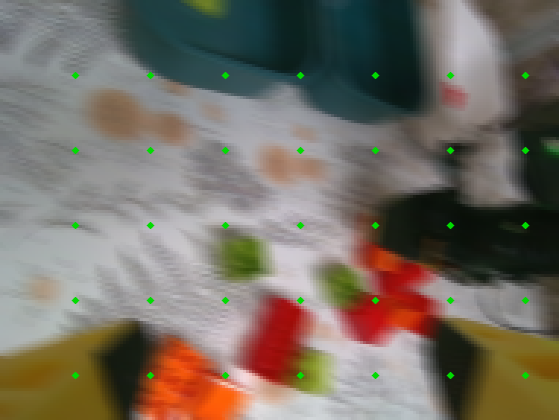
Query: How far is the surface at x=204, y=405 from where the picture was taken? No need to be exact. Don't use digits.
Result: Twenty-three centimetres
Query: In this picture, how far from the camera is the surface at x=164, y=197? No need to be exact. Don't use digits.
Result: Twenty-six centimetres
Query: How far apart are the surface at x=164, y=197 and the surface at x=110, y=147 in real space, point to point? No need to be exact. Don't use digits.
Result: Five centimetres
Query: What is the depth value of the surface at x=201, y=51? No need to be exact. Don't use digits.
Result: Twenty-three centimetres
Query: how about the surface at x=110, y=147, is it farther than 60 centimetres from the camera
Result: No
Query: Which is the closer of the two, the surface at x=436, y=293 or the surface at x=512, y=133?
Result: The surface at x=512, y=133
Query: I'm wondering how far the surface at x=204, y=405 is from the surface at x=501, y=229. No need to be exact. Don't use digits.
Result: Twenty-five centimetres
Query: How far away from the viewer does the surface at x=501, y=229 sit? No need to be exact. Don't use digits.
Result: Twenty-six centimetres
